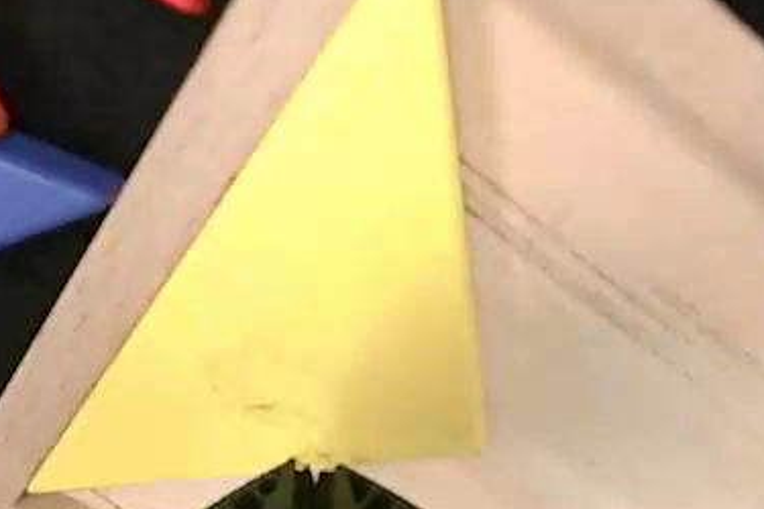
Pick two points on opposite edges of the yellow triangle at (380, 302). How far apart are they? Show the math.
Actual span ≈ 4.3 cm
Endpoints: (224, 197), (479, 369)
Apparent span = √((479 − 224)² + (369 − 197)²) = 308 px
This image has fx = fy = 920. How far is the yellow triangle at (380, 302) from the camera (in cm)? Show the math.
Distance from the camera = focal length × actual span / apparent span = 920 × 4.3 / 308 = 12.8 cm
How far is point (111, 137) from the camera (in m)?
0.12
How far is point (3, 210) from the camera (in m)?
0.12
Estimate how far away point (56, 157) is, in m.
0.12
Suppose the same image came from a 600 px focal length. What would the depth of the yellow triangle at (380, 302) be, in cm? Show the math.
Distance from the camera = focal length × actual span / apparent span = 600 × 4.3 / 308 = 8.4 cm
